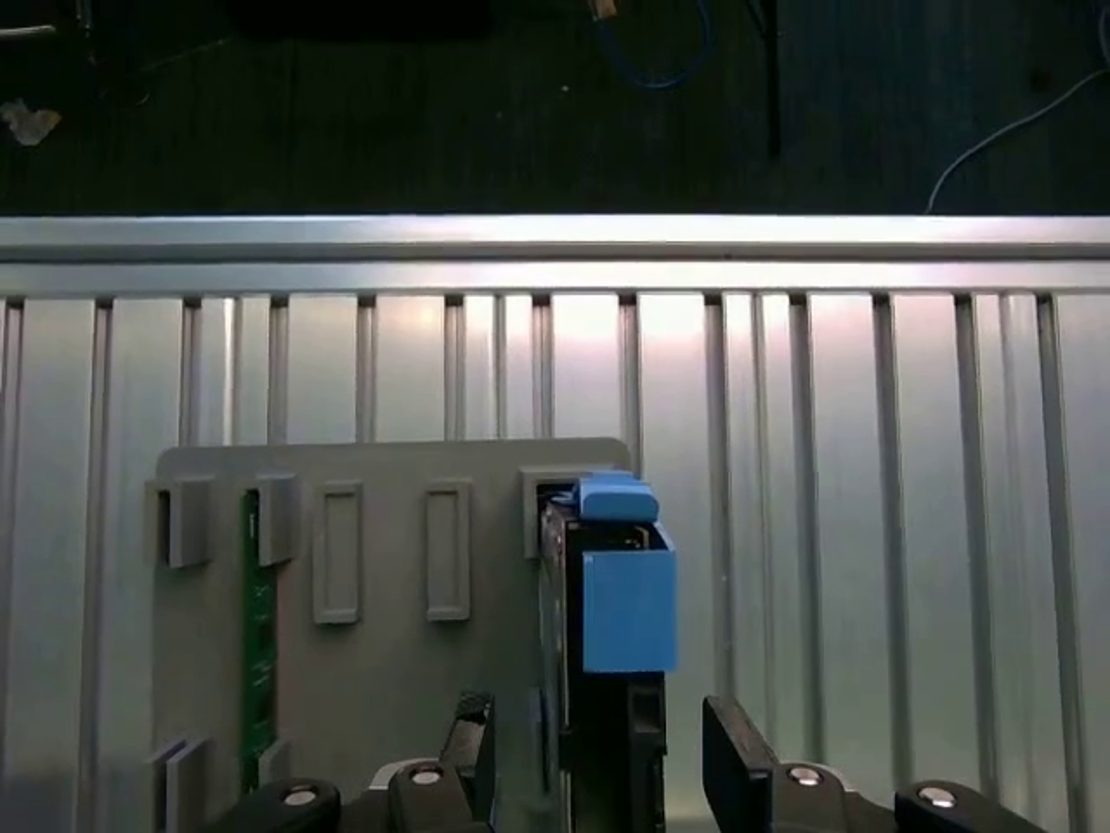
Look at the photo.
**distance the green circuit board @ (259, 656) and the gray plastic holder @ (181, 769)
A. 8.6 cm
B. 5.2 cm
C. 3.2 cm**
B

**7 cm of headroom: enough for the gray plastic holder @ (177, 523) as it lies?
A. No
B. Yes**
B

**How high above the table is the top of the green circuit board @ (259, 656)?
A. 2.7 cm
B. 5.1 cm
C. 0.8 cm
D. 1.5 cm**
A

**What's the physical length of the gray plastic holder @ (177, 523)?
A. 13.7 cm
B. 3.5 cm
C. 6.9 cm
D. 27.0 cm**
B

